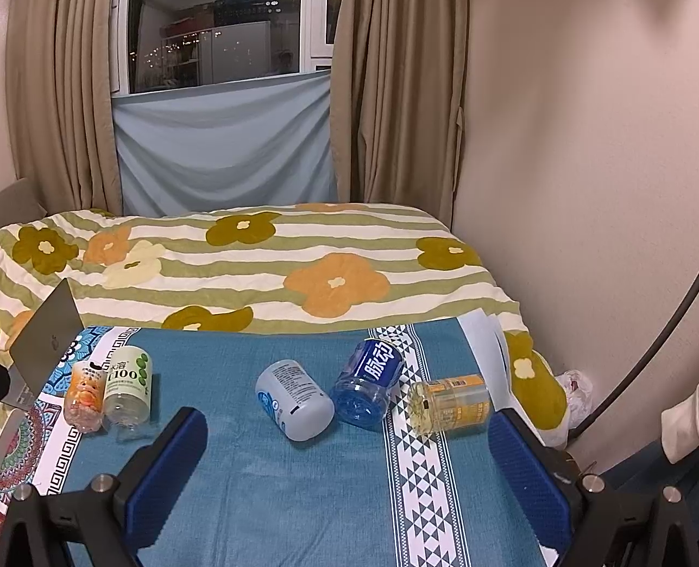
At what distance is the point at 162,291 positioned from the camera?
882 millimetres

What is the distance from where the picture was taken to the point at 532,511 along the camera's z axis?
0.217ft

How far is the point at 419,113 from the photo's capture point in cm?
135.8

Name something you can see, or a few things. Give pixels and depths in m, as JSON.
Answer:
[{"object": "orange cup", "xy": [86, 393], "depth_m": 0.300}, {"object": "light grey-blue cup", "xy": [293, 399], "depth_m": 0.319}, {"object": "dark blue cup", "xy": [366, 389], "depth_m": 0.335}, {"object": "yellow cup", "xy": [450, 405], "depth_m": 0.323}, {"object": "green cup", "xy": [127, 386], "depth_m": 0.313}]

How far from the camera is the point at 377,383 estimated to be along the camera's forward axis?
0.343 m

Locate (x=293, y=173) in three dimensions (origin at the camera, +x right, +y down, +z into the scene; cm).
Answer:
(-27.2, -54.5, 157.2)

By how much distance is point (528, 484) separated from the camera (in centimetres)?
7.2

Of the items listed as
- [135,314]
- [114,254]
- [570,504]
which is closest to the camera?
[570,504]

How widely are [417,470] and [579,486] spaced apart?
0.961 ft

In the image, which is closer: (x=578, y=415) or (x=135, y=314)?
(x=578, y=415)

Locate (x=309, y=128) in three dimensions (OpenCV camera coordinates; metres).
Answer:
(-0.187, -0.740, 1.462)

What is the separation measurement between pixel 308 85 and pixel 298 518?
158.2 centimetres

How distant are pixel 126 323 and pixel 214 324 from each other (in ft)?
0.935

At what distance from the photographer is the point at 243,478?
0.294m

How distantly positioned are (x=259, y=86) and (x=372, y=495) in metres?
1.586

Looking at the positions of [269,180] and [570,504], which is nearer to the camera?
[570,504]

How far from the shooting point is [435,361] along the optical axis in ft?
1.470

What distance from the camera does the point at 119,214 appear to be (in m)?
1.435
